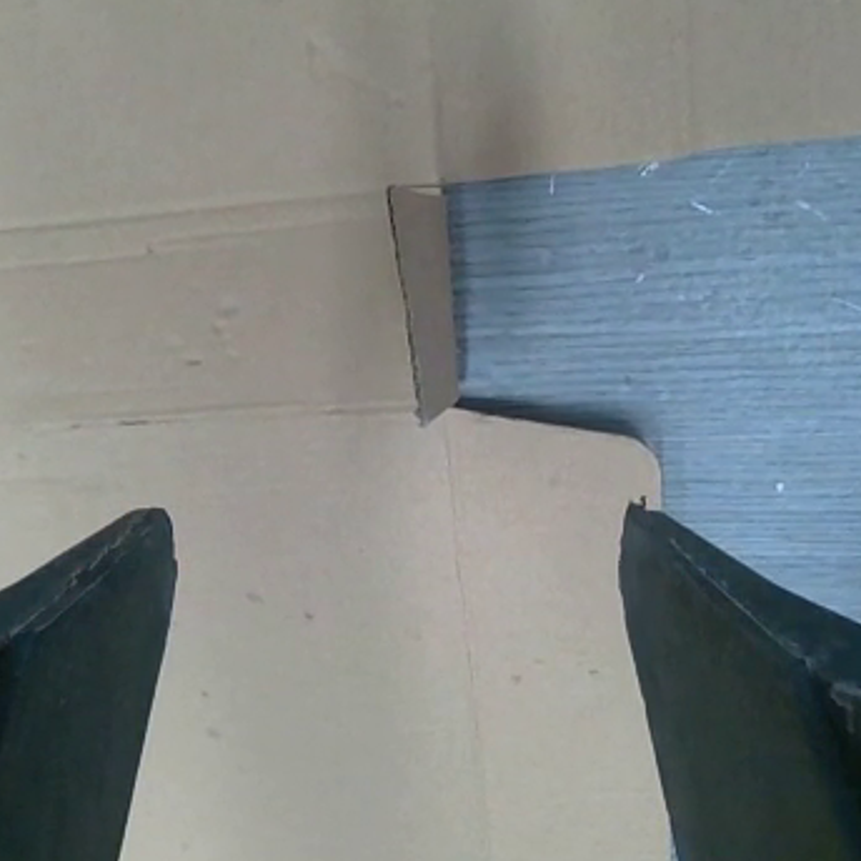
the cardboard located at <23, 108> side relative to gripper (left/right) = left
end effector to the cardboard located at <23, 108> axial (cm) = 16.0
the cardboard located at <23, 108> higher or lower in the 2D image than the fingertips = higher
